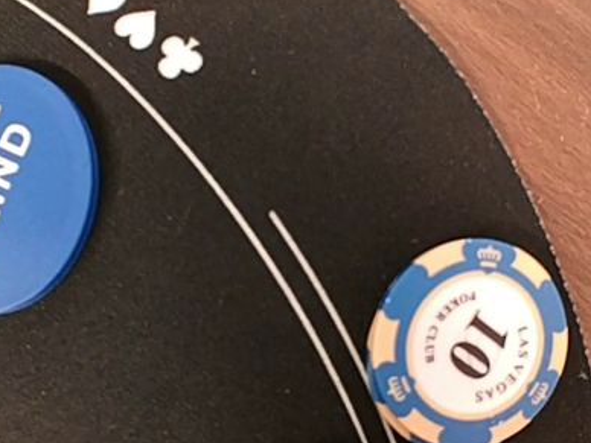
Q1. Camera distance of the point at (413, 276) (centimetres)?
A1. 8.9 cm

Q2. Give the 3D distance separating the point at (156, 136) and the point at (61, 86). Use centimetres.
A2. 2.3 cm

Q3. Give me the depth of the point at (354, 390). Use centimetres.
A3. 9.3 cm

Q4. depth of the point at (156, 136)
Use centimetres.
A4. 9.4 cm

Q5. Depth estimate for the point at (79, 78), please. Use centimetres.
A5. 9.4 cm

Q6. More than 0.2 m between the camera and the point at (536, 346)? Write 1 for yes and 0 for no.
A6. 0

